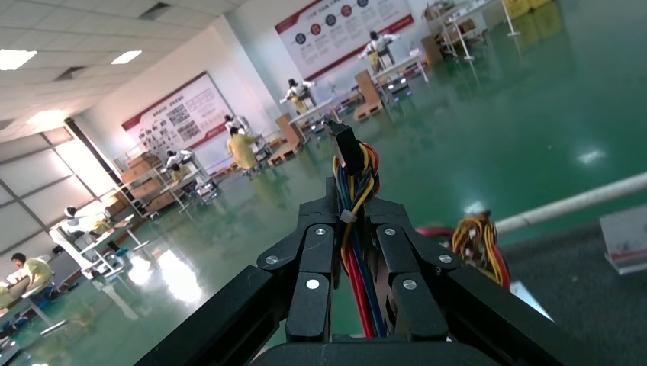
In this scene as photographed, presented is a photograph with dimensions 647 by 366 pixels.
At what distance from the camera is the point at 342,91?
7.79m

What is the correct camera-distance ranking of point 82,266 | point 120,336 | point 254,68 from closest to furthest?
point 120,336, point 82,266, point 254,68

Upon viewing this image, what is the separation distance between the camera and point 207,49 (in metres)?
7.45

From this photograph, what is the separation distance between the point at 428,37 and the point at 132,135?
7.39 metres

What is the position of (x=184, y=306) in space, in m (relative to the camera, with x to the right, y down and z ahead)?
(-1.478, 1.246, 3.431)

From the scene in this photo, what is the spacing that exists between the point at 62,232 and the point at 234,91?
452.9 centimetres

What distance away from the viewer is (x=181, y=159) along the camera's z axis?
25.525 feet

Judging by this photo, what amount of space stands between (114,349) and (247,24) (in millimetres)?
6545

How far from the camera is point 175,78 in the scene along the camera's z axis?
7683 mm

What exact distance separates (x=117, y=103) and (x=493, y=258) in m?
9.24

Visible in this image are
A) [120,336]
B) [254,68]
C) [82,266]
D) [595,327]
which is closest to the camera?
[595,327]

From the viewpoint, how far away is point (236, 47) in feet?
24.33

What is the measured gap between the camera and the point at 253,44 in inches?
291.77

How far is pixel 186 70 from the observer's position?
7.62 m

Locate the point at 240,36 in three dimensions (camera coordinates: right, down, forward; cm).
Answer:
(-191.0, -332.9, 734.6)

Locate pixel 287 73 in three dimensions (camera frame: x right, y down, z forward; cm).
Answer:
(-90.5, -257.9, 760.5)

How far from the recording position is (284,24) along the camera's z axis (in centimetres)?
734.5

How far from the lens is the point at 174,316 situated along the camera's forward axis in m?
3.36

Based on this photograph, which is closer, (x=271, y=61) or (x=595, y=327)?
(x=595, y=327)

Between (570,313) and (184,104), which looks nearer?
(570,313)

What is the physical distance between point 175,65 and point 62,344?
5.90 meters

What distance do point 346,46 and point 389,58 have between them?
1014mm

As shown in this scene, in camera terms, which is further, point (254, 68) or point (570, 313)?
point (254, 68)
